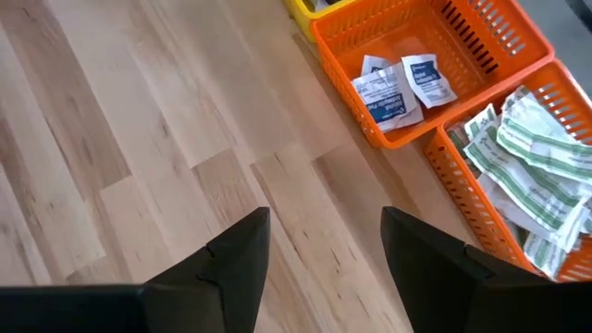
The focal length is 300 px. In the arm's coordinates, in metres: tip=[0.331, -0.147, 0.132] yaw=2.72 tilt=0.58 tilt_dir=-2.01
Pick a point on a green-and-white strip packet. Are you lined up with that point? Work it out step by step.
Green-and-white strip packet: pixel (546, 254)
Spot straight below the gripper: (309, 227)
Offset right in the picture ≈ 0.167 m
Offset up in the picture ≈ -0.020 m
Picture right, in the arm's axes = (cos(yaw), sin(yaw)) = (cos(2.72), sin(2.72)) = (-0.912, 0.409)
Picture up, in the arm's axes = (-sin(yaw), cos(yaw)) = (-0.409, -0.912)
Move = offset right × picture right + offset up × picture up = 0.167 × (-0.912, 0.409) + (-0.020) × (-0.409, -0.912) = (-0.144, 0.087) m
Goal = tip + move = (0.331, -0.147) + (-0.144, 0.087) = (0.187, -0.060) m
Length of the move = √((-0.144)² + 0.087²) = 0.168 m
Lined up (within 0.02 m)? 0.168 ≥ 0.02, so no
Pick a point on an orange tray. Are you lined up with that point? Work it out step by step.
Orange tray: pixel (484, 38)
Spot straight below the gripper: (309, 227)
Offset right in the picture ≈ 0.151 m
Offset up in the picture ≈ 0.160 m
Picture right, in the arm's axes = (cos(yaw), sin(yaw)) = (cos(2.72), sin(2.72)) = (-0.912, 0.409)
Picture up, in the arm's axes = (-sin(yaw), cos(yaw)) = (-0.409, -0.912)
Move = offset right × picture right + offset up × picture up = 0.151 × (-0.912, 0.409) + 0.160 × (-0.409, -0.912) = (-0.203, -0.084) m
Goal = tip + move = (0.331, -0.147) + (-0.203, -0.084) = (0.128, -0.231) m
Length of the move = √((-0.203)² + (-0.084)²) = 0.220 m
Lined up (within 0.02 m)? 0.220 ≥ 0.02, so no
